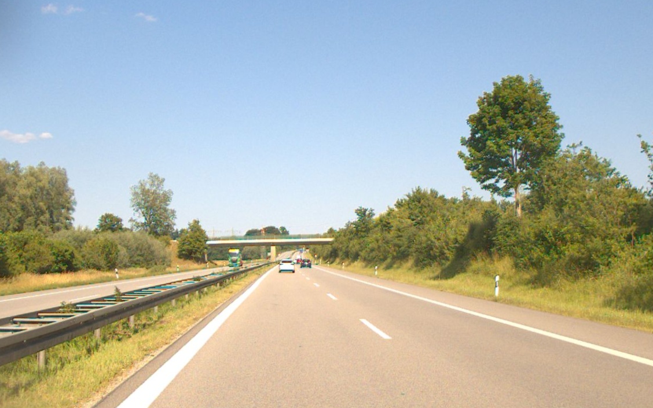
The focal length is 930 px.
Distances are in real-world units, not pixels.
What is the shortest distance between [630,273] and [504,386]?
24.2m

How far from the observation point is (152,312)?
74.9ft

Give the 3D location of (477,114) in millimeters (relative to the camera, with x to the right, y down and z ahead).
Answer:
(8742, -4930, 54713)

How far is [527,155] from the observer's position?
56437 mm

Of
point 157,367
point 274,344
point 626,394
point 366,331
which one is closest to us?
point 626,394

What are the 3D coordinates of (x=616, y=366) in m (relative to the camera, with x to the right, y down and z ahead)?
(4.26, 2.27, 13.73)

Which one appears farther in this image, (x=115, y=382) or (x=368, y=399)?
(x=115, y=382)

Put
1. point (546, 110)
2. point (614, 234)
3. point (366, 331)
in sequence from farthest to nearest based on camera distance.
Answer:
point (546, 110), point (614, 234), point (366, 331)

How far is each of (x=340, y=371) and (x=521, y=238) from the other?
40724mm

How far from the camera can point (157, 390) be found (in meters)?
10.6

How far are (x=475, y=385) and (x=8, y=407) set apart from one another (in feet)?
18.2

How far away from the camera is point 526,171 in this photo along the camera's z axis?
54787 mm

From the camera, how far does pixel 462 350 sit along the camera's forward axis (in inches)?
625

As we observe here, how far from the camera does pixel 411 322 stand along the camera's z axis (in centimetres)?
2301

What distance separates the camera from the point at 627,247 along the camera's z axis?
130ft

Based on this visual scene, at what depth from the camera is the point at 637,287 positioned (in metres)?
32.6

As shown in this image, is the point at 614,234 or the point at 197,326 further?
the point at 614,234

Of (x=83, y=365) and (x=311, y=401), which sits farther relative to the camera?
(x=83, y=365)

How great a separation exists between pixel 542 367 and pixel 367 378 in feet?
9.74

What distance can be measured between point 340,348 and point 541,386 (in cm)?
520

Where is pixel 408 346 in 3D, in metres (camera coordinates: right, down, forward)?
(1.45, 2.40, 16.44)

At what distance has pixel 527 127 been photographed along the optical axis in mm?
55985

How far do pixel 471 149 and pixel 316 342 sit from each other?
3999 cm
